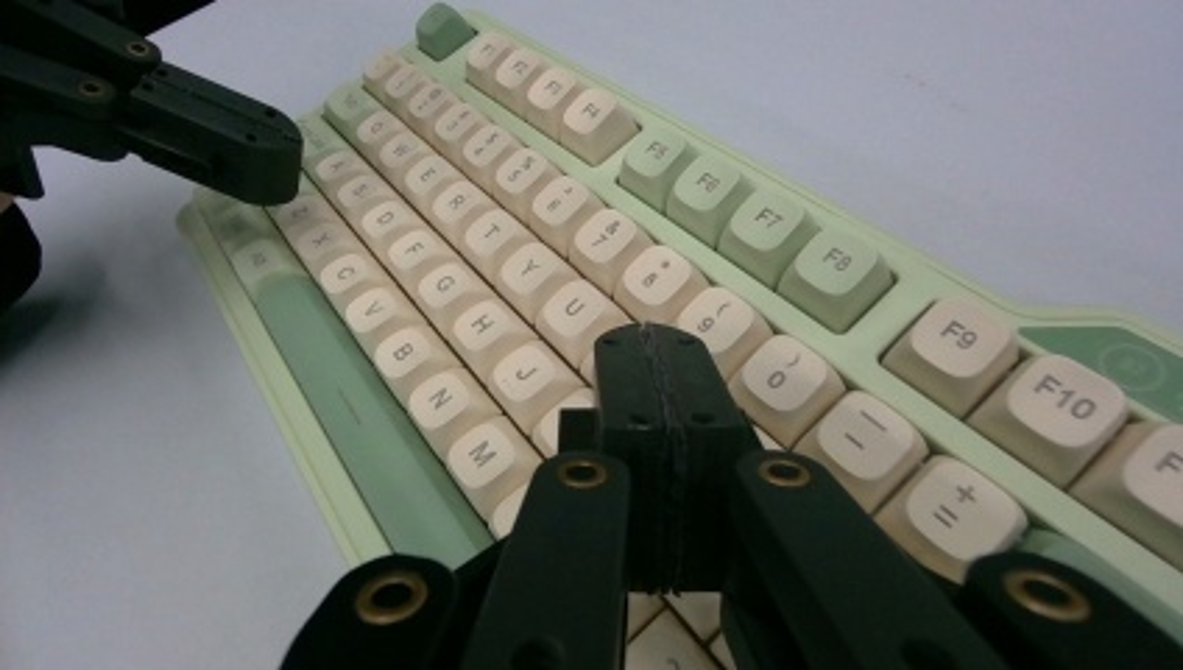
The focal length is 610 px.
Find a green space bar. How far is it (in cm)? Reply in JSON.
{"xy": [425, 515], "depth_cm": 12.9}
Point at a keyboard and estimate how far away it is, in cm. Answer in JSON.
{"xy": [520, 216], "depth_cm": 17.2}
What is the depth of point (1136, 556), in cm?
9.6
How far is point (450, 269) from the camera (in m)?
0.164
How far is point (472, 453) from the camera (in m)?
0.133
